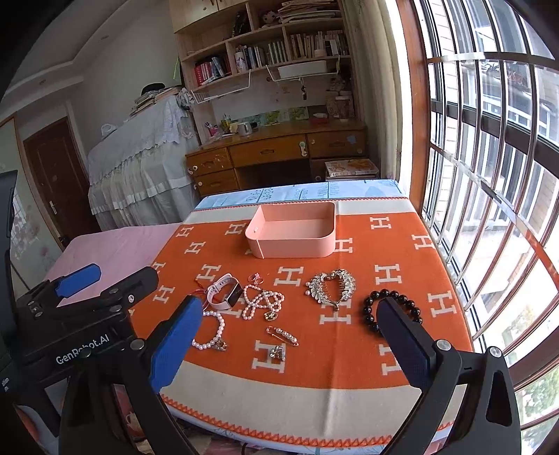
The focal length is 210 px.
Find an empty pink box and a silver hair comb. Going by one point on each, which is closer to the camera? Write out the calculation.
Empty pink box: pixel (293, 229), depth ~ 47.6 cm
Silver hair comb: pixel (332, 285), depth ~ 34.0 cm
Compare the depths: 34.0 < 47.6
Closer: silver hair comb
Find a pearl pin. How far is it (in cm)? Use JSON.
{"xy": [283, 335], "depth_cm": 28.2}
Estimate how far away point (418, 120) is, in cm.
69.6
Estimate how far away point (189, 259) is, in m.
0.465
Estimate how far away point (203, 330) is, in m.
0.310
